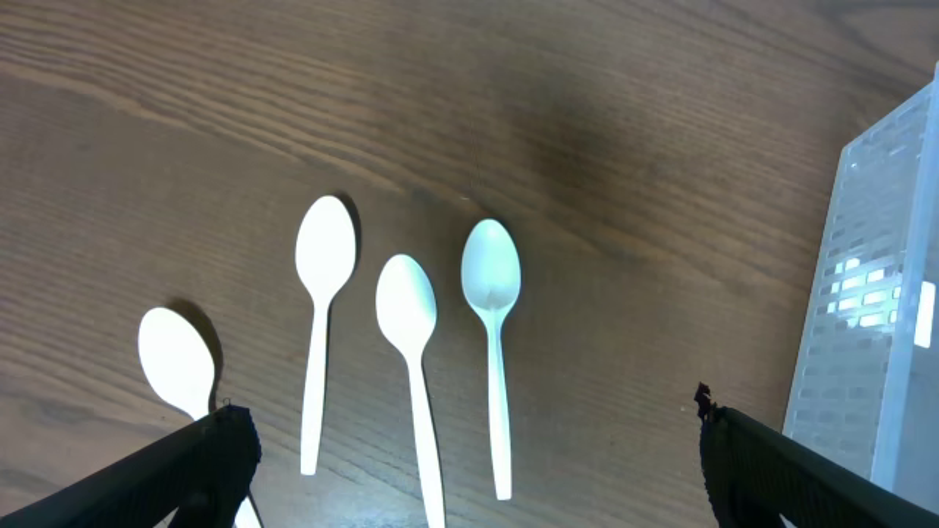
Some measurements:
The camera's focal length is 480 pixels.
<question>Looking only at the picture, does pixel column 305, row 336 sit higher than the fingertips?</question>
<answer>yes</answer>
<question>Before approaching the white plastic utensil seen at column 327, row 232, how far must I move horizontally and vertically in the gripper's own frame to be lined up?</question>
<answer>9.3 cm to the left, then 4.3 cm down</answer>
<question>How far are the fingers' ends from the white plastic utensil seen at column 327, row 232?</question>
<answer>23.4 cm</answer>
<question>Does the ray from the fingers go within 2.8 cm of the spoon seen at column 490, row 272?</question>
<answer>no</answer>
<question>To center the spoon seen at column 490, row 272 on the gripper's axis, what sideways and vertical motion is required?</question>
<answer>1.1 cm to the right, then 6.4 cm down</answer>
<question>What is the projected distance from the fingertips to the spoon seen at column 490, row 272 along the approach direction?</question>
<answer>19.7 cm</answer>
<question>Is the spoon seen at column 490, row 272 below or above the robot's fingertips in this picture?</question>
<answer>above</answer>
